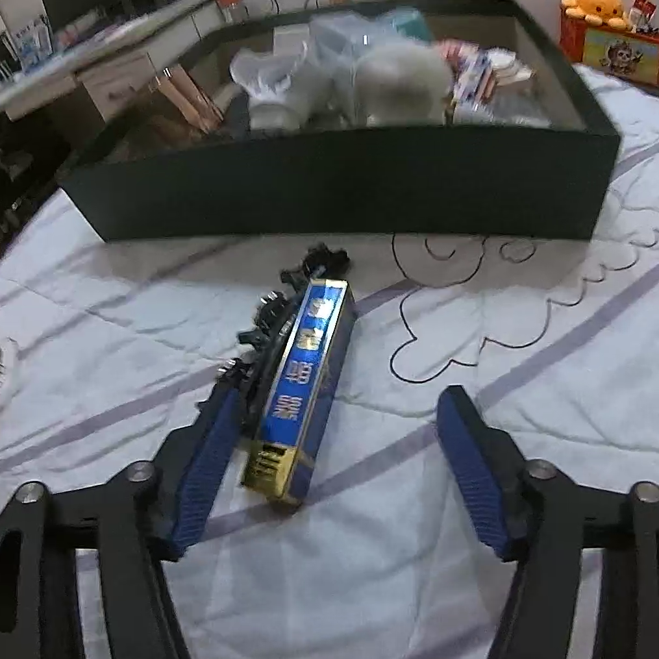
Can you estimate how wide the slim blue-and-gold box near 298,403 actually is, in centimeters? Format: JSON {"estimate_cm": 2.1}
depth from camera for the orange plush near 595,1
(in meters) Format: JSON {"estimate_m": 0.682}
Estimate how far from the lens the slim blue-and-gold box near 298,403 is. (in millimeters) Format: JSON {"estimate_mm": 121}
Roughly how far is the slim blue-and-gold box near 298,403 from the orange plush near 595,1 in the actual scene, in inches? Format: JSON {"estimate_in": 47.6}
